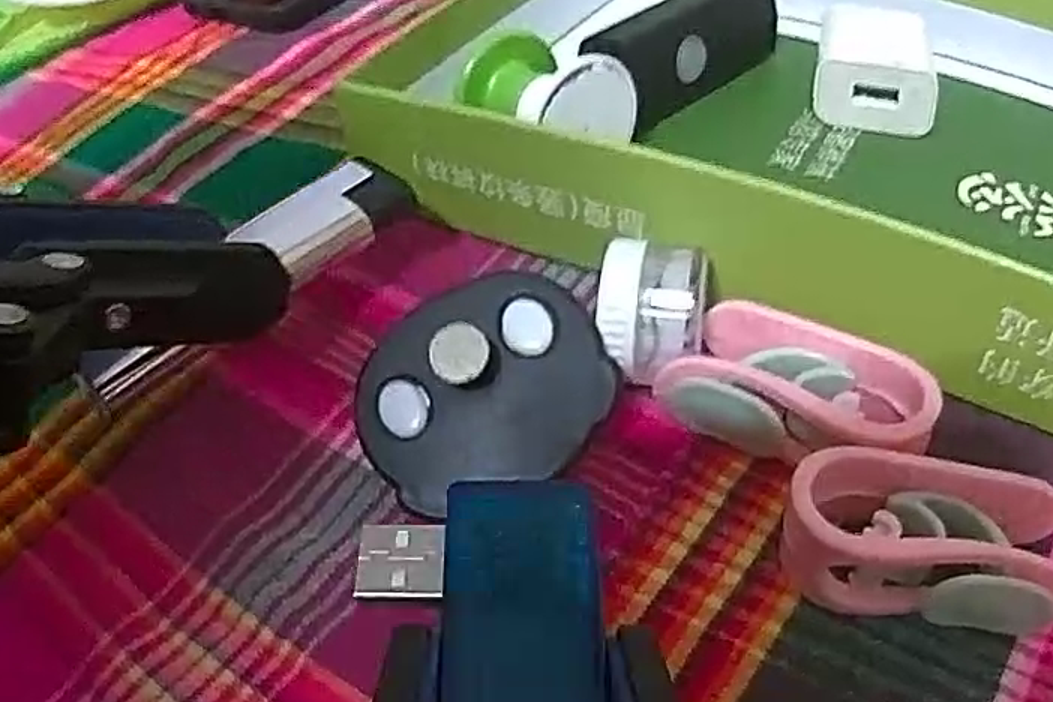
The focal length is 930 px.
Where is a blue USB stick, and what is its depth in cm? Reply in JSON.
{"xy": [521, 692], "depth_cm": 11.3}
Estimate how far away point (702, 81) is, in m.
0.237
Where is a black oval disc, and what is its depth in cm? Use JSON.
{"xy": [491, 377], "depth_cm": 15.7}
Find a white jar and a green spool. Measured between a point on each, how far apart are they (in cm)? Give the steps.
White jar: at (656, 309), depth ≈ 15.8 cm
Green spool: at (543, 92), depth ≈ 20.0 cm
Gap in the image plane ≈ 5.8 cm
Depth gap = 20.0 - 15.8 = 4.2 cm
Total distance = √(gap in the image plane² + depth gap²) = √(5.8² + 4.2²) = 7.2 cm
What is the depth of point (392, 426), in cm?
16.2
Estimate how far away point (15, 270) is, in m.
0.121
